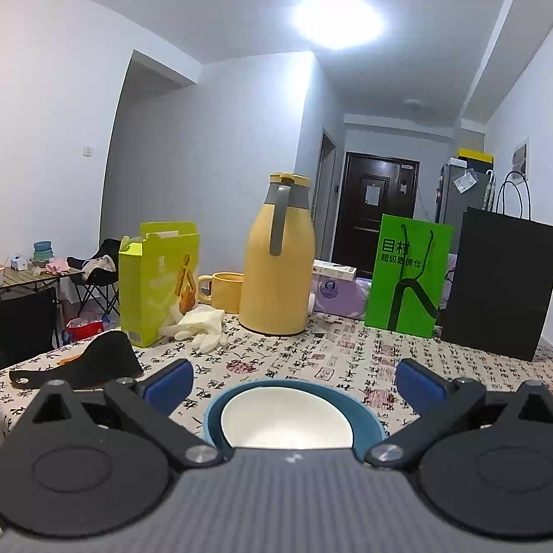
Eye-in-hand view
Which thirds line would the blue bowl at column 367, row 419 have to cross the centre of the frame to reach: left or right?
1: right
2: left
Answer: 2
Would the horizontal pixel coordinate of the centre be larger than that of the blue bowl at column 367, row 419?
1: no
2: yes
Answer: 1
